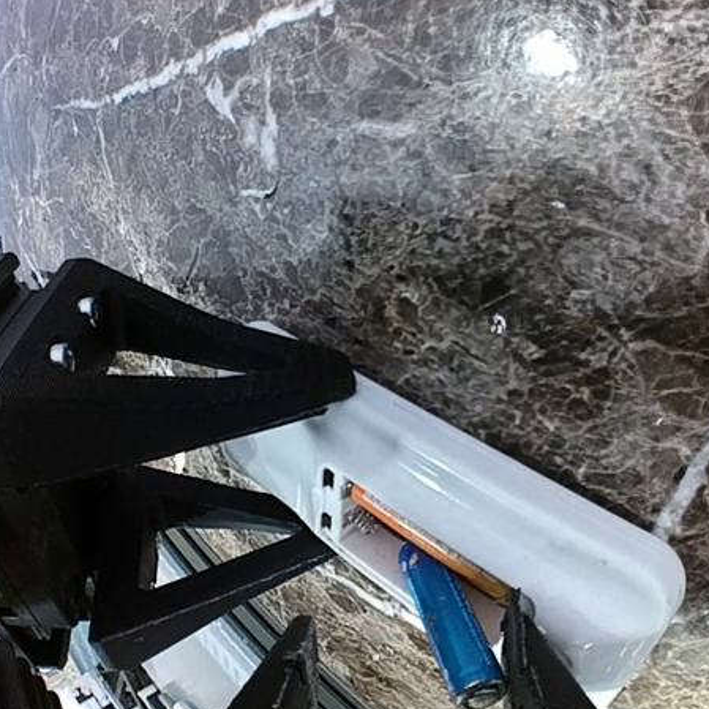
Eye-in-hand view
Sideways move to line up with the blue battery at (x=474, y=678), please. Measure in inches.
0.4 inches to the right
Give the depth of the blue battery at (x=474, y=678) relative to the camera.
a) 6.7 inches
b) 0.8 inches
c) 3.3 inches
d) 1.6 inches
c) 3.3 inches
What distance along the pointing axis separates the jaws from the orange battery at (x=466, y=569) (inches)?
0.5 inches
I need to line up with the orange battery at (x=466, y=569). How far sideways (inches)?
0.4 inches to the right
vertical offset of the orange battery at (x=466, y=569) from the tool axis in the gripper's own frame (inches)?
0.2 inches up
